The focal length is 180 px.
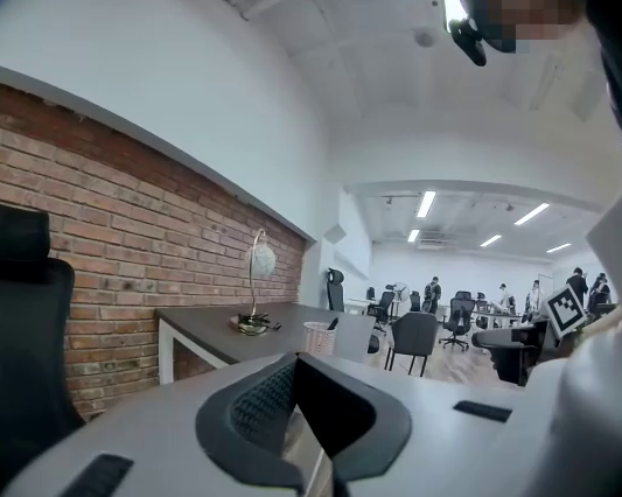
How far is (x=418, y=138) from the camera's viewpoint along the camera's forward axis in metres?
1.822

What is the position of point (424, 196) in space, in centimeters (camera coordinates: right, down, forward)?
(233.0, -108.9, 329.5)

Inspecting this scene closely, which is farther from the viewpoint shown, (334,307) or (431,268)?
(431,268)

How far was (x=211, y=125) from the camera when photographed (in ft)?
2.311

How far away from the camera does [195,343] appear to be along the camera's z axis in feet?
1.381

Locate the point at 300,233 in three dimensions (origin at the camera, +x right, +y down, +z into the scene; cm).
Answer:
(-10.1, -14.4, 171.0)

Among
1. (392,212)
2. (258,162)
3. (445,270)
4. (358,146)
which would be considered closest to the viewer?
(258,162)

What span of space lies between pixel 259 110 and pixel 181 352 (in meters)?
1.560

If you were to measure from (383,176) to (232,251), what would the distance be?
176.9cm

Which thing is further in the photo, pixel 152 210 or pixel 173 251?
pixel 173 251

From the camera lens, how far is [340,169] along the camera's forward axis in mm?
2112

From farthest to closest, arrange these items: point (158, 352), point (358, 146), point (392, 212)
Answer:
point (392, 212) → point (358, 146) → point (158, 352)

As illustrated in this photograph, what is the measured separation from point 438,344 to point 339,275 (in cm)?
320.0

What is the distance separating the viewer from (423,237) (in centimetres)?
561.6

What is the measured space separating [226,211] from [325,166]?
5.111 feet

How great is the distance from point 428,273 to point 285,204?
5915 mm

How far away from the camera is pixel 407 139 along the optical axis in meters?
1.869

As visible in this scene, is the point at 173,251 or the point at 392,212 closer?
the point at 173,251

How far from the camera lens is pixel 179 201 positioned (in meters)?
0.706

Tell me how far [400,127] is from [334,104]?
2.956 feet

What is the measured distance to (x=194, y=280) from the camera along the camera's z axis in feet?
2.551

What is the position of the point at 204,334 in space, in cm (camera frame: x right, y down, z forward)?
(-33.3, 26.9, 45.6)

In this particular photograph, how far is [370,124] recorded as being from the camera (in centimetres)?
210.7
